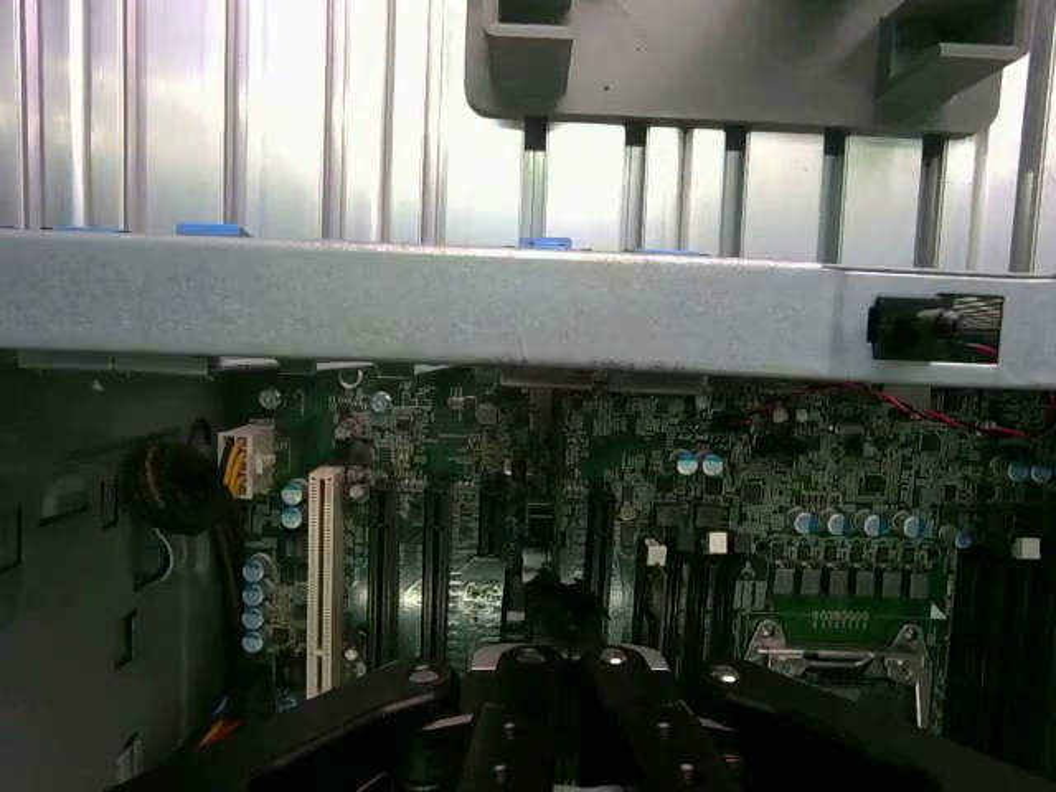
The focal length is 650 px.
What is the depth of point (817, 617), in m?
0.248
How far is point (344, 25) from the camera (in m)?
0.250
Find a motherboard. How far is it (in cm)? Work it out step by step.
Position in the image: (786, 527)
Endpoints: (247, 534), (1037, 560)
Size in pixels = √((1037 − 247)² + (560 − 534)²) = 790 px
Actual size ≈ 29.3 cm
Distance = focal length × actual size / size in pixels = 650 × 29.3 / 790 = 24.1 cm
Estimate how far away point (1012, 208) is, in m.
0.260
